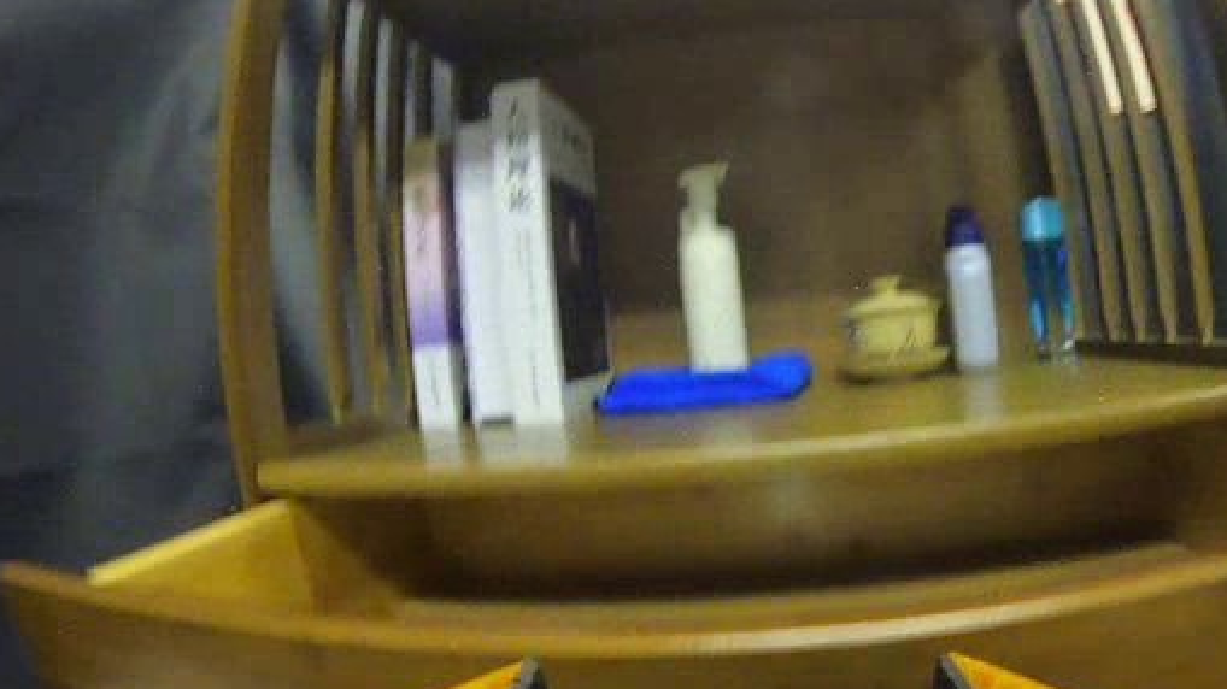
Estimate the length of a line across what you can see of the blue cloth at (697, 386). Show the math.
Real size ≈ 14.8 cm
Edges: (597, 399), (810, 373)
Size in pixels = √((810 - 597)² + (399 - 373)²) = 215 px
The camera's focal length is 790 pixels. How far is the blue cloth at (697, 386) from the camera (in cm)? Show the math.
Depth = focal length · real size / size in pixels = 790 · 14.8 / 215 = 54.4 cm
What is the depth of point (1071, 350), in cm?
57.6
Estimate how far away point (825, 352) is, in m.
0.68
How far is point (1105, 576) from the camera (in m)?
0.38
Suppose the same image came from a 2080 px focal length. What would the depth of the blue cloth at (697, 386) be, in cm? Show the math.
Depth = focal length · real size / size in pixels = 2080 · 14.8 / 215 = 143.2 cm
